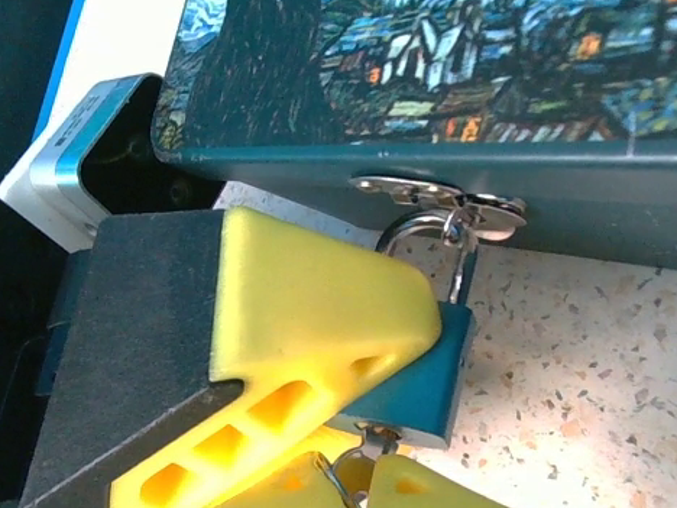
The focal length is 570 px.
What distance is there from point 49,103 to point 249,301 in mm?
569

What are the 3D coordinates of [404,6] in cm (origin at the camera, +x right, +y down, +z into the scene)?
(1.1, -4.1, 9.4)

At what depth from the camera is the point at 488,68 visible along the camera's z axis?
0.260ft

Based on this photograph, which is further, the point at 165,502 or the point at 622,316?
the point at 622,316

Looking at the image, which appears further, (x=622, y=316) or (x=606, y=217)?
(x=622, y=316)

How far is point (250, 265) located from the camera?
0.296 ft

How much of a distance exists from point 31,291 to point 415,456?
10.6 cm

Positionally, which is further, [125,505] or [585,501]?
[585,501]

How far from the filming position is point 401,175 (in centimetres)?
9.5

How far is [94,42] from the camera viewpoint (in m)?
0.468

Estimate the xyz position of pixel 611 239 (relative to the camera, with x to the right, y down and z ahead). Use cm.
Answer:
(5.4, -0.3, 11.0)

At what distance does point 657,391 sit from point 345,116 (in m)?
0.089

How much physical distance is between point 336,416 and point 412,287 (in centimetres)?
2.6

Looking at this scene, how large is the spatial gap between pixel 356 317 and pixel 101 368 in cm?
4.1

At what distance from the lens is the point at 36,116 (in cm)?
58.2

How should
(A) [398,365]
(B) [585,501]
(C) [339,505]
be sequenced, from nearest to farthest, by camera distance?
(C) [339,505]
(A) [398,365]
(B) [585,501]

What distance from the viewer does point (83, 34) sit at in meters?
0.498

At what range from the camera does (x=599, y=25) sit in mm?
69

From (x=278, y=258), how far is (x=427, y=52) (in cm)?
4.0

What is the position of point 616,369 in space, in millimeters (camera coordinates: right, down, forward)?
(64, 26, 126)

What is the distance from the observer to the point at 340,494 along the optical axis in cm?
7.7

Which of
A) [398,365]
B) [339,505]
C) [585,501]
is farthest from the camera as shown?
[585,501]

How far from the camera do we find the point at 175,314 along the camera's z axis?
3.53 inches
